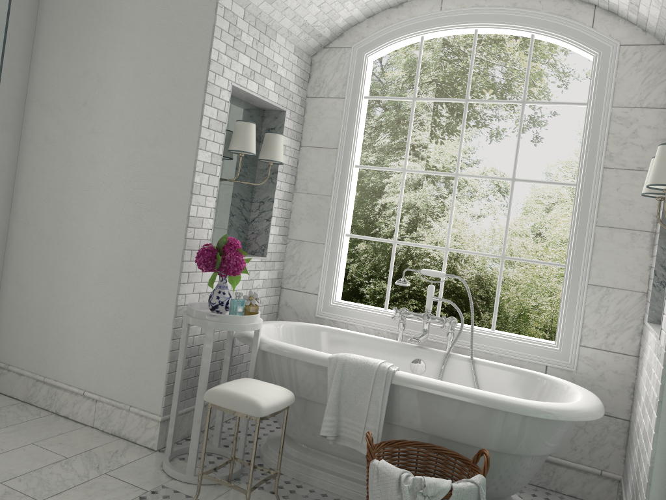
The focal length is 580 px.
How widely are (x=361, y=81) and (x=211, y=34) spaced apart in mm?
1299

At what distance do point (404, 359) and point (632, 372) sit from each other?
53.6 inches

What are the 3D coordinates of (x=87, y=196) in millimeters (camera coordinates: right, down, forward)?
(-1600, -187, 3755)

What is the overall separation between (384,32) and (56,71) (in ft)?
7.62

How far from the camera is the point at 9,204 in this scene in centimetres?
404

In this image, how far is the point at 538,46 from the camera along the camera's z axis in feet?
28.6

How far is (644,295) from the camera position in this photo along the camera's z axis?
11.3 ft

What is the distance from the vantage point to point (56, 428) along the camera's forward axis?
3.54m

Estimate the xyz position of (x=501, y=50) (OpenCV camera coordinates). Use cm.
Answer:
(261, -271, 893)

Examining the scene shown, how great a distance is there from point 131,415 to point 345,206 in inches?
79.3

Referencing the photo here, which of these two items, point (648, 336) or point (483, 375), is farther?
point (483, 375)

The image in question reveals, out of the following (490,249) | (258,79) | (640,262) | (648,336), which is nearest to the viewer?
(648,336)

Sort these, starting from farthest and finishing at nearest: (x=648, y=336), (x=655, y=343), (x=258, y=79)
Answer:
1. (x=258, y=79)
2. (x=648, y=336)
3. (x=655, y=343)

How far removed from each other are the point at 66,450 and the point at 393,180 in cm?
707

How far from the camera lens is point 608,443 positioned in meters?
3.49

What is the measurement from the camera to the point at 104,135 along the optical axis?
147 inches

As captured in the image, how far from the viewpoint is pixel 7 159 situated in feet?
13.1

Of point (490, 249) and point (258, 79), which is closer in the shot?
point (258, 79)

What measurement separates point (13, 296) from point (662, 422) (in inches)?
155

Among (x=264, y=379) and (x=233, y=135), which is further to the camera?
(x=233, y=135)

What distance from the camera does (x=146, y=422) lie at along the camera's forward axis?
11.3 feet

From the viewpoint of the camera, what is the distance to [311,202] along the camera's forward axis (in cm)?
443

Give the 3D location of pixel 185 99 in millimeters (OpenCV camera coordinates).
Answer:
(-889, -755, 3463)
